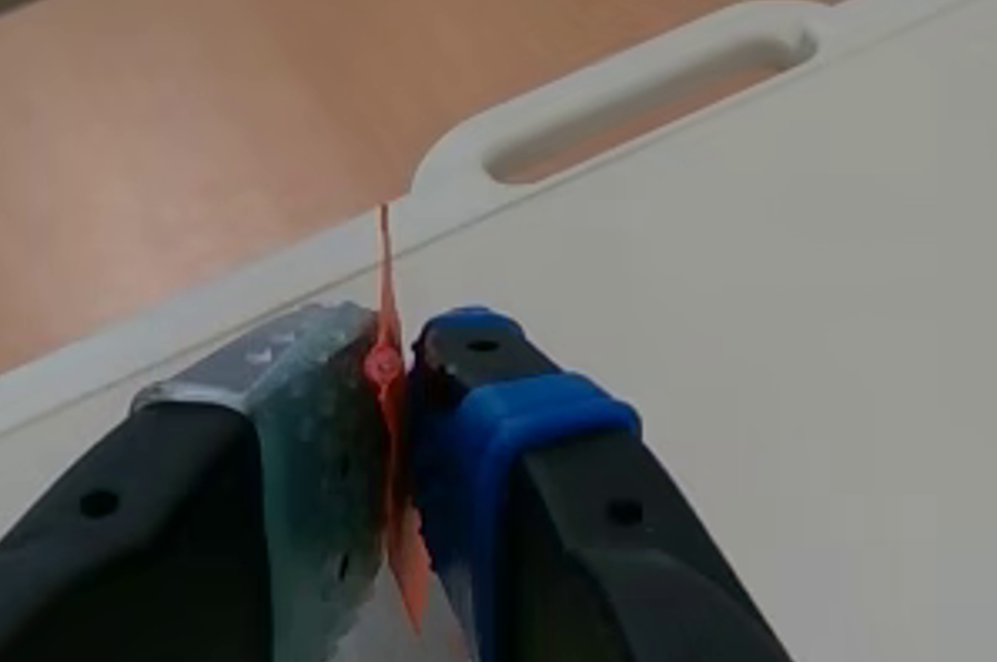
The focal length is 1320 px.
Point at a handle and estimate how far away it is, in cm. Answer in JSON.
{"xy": [647, 81], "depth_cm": 38.1}
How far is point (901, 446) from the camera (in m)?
0.29
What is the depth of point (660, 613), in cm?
7.8
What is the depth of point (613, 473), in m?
0.10
